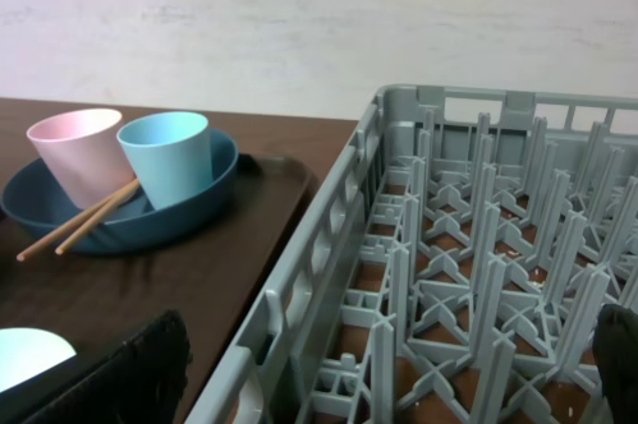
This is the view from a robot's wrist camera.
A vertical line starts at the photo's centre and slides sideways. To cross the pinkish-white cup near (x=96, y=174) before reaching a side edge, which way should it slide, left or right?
left
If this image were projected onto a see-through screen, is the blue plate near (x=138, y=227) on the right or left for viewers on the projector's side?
left
